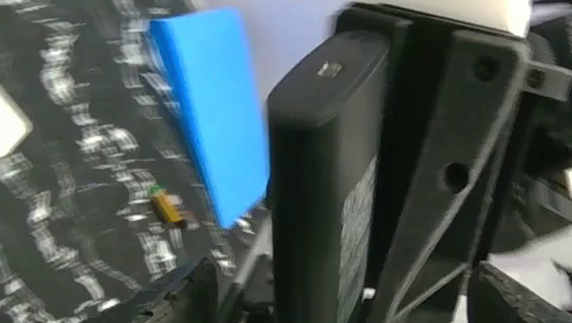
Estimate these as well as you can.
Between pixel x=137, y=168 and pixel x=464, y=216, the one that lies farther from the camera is pixel x=137, y=168.
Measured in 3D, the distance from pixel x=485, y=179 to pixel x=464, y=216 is 1.4 centimeters.
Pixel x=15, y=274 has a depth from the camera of 40.7 centimeters.
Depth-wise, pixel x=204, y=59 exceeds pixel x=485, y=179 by 47.0 centimeters.
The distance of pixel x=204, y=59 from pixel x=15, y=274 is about 31.7 centimeters.
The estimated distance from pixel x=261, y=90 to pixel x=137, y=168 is 29.6 centimeters.
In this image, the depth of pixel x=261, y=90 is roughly 80.0 centimeters.
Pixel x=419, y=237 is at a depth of 15.9 centimeters.
